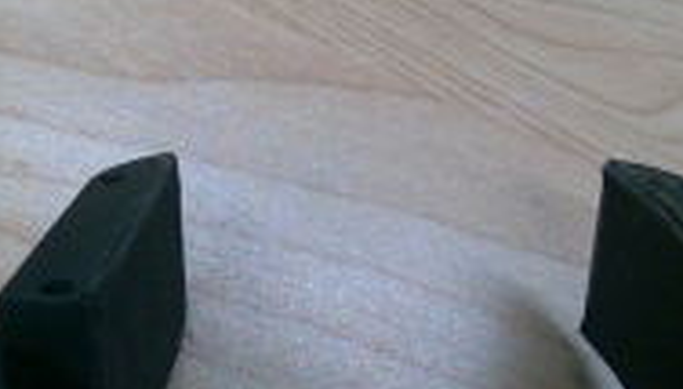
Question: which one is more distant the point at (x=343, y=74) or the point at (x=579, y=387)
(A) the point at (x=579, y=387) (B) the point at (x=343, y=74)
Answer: B

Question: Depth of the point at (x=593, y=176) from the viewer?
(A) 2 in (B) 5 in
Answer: B

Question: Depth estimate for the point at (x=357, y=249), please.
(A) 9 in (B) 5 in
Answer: B

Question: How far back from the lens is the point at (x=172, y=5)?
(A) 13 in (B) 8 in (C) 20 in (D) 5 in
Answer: D

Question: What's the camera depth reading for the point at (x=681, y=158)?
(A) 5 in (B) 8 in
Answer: A

